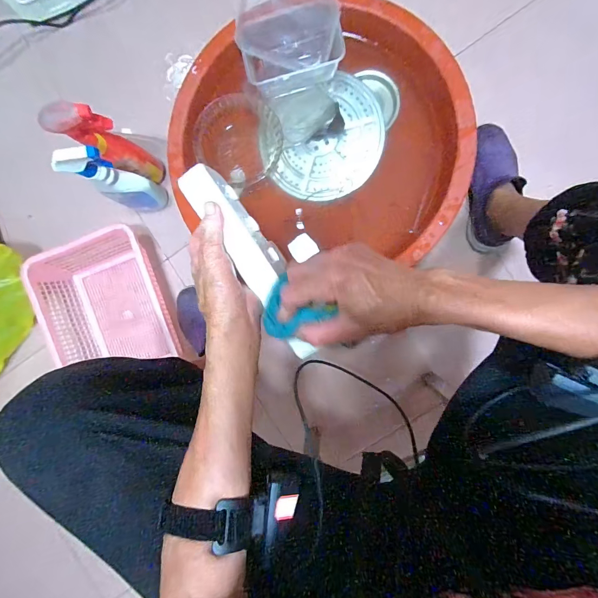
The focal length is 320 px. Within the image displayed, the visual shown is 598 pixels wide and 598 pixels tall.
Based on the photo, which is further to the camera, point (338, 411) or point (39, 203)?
point (39, 203)

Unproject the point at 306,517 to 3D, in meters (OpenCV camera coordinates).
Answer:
(0.008, 0.229, 0.340)

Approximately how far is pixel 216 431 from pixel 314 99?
0.608 m

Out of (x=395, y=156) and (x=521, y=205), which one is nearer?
(x=521, y=205)

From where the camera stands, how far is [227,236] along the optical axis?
0.325 metres

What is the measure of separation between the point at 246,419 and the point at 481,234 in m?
0.574

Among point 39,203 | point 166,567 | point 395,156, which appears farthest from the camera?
point 39,203

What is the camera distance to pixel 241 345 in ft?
0.968

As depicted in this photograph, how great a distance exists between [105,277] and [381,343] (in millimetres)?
641

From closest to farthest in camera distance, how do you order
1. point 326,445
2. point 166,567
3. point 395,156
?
point 166,567
point 395,156
point 326,445

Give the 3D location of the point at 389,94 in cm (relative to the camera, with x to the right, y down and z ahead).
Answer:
(17.6, -39.6, 62.8)

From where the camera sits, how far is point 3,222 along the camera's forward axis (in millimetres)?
805

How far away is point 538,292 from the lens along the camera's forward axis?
0.239 m

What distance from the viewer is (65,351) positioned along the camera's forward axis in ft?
2.234

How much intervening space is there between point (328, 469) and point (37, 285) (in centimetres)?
69.7

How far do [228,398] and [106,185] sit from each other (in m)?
0.514

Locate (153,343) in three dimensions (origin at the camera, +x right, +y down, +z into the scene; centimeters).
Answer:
(-33.6, 10.3, 74.9)

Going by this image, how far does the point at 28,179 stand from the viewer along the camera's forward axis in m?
0.888

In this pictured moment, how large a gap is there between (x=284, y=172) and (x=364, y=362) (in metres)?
0.435

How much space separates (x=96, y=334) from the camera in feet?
2.470

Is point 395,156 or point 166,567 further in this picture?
point 395,156

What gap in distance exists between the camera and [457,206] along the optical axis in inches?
21.49

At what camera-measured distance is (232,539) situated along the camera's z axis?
0.251 meters
